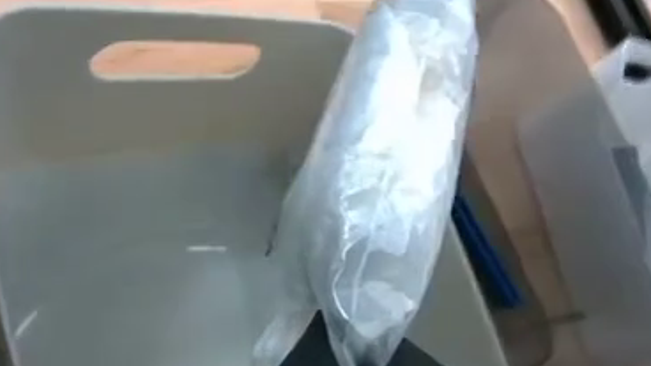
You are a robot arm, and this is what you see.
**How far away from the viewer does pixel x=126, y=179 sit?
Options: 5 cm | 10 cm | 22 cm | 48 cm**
22 cm

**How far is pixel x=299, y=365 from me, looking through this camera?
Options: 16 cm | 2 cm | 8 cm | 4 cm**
8 cm

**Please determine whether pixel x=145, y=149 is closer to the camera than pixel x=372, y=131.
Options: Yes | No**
No

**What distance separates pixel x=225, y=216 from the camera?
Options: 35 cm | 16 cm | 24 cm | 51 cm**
24 cm

